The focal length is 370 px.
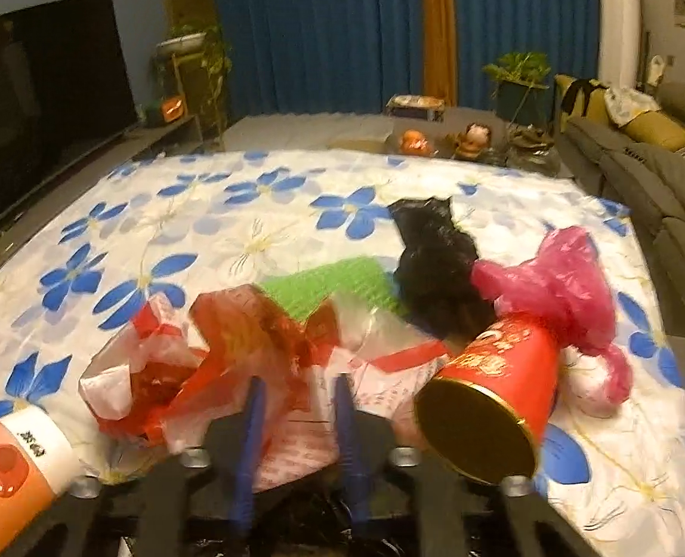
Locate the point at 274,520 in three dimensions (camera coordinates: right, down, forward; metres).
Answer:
(-0.026, 0.101, 0.129)

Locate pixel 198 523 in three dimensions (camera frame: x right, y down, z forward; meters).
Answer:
(-0.027, 0.048, 0.056)

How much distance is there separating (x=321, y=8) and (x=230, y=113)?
50.60 inches

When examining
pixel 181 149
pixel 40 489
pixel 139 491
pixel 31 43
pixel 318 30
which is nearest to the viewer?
pixel 139 491

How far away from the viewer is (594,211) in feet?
1.286

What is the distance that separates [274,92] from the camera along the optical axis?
297.6 centimetres

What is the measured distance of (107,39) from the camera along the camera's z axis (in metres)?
1.298

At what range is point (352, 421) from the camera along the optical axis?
9.2 cm

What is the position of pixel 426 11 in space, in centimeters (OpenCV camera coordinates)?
(74.5, -212.8, 233.8)

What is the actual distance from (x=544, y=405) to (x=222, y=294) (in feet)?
0.541

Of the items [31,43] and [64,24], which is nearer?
[31,43]

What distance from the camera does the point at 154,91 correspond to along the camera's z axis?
1.918 meters

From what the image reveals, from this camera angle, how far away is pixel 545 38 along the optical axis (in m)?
2.215

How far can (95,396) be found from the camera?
0.495 feet

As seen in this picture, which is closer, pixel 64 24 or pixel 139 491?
pixel 139 491

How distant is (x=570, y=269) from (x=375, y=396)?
5.34 inches

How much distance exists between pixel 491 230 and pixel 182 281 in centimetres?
30.9

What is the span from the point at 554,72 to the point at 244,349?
133.54 inches

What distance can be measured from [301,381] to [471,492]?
0.066 m

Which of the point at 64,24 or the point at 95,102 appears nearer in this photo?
the point at 64,24

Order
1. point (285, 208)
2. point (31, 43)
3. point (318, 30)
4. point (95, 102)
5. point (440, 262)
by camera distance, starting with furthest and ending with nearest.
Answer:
point (318, 30) → point (95, 102) → point (31, 43) → point (285, 208) → point (440, 262)

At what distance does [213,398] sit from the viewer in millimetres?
153

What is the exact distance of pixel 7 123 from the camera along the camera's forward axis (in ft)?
2.992
